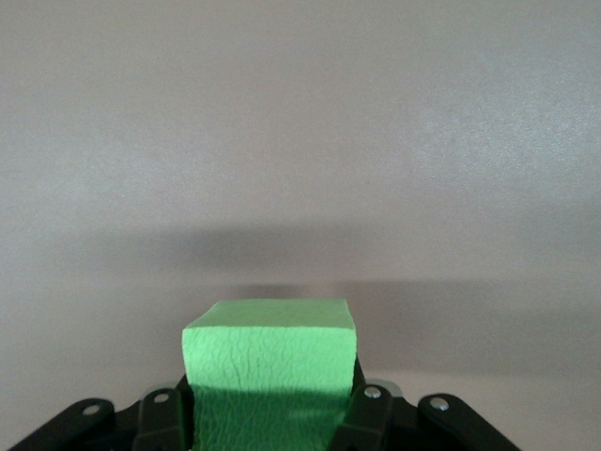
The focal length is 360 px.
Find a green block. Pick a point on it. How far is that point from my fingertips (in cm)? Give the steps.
Where the fingertips would meet: pixel (278, 359), depth: about 16.4 cm
Green block: pixel (269, 362), depth: about 11.9 cm
Forward = object depth - fingertip depth = 11.9 - 16.4 = -4.5 cm
Right of the fingertips: about 0.0 cm
Down from the fingertips: about -1.6 cm
Distance = sqrt(forward^2 + right^2 + down^2) = sqrt((-4.5)^2 + 0.0^2 + (-1.6)^2) = 4.8 cm
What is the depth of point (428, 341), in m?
0.240
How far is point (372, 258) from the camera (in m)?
0.242
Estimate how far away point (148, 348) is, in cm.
27.9
